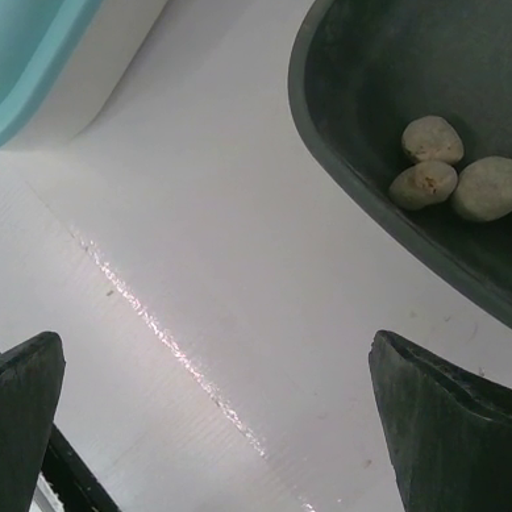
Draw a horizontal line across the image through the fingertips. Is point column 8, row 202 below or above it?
above
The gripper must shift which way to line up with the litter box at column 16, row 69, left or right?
left
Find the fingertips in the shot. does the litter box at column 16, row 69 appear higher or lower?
higher
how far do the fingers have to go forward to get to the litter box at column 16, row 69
170 mm
